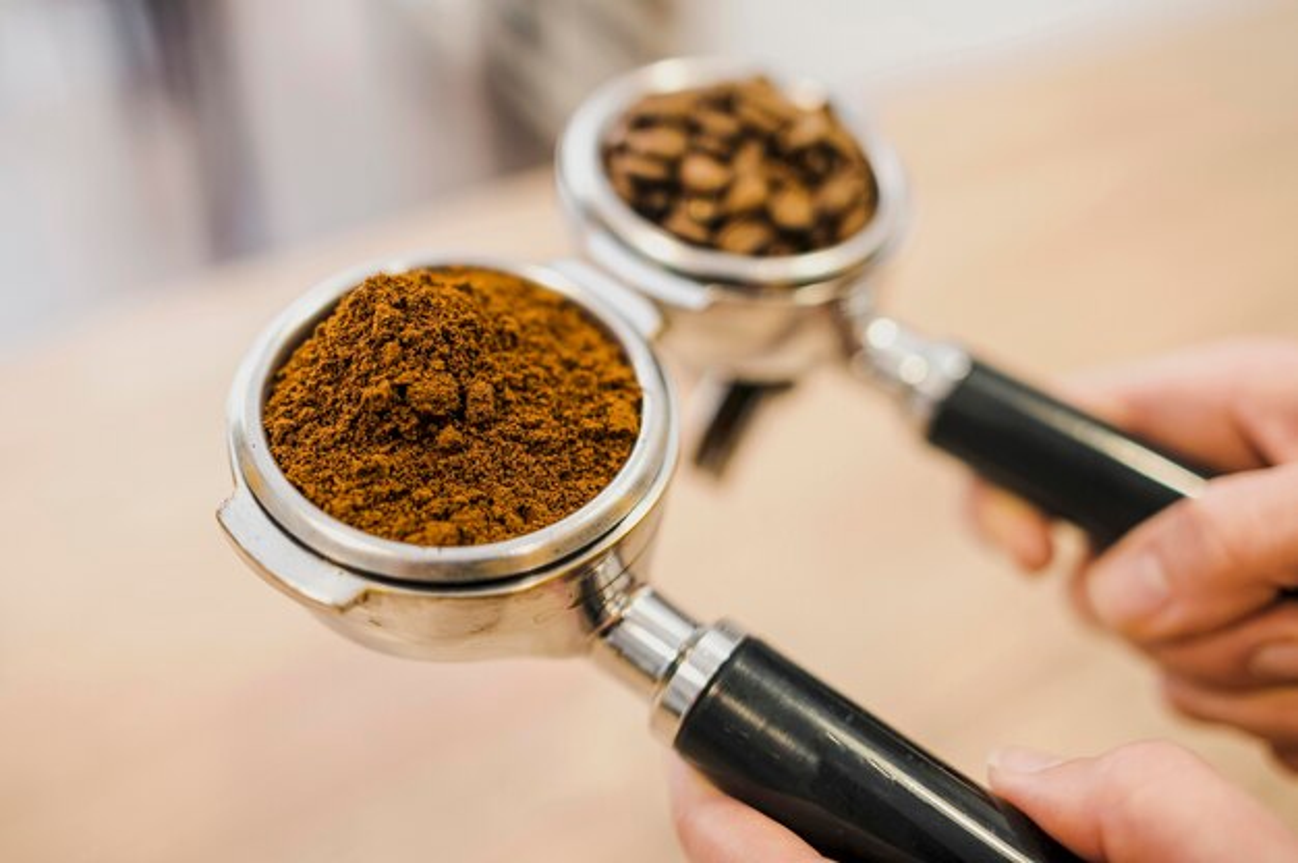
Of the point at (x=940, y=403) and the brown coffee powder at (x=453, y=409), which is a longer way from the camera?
the point at (x=940, y=403)

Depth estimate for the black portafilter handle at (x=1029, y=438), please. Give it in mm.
approximately 368 mm

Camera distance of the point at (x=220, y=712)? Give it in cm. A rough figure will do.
approximately 39 cm

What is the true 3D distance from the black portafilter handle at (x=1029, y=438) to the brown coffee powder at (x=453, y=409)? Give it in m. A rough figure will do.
approximately 0.13 m

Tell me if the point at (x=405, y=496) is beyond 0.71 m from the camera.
no

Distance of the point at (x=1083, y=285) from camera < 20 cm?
no

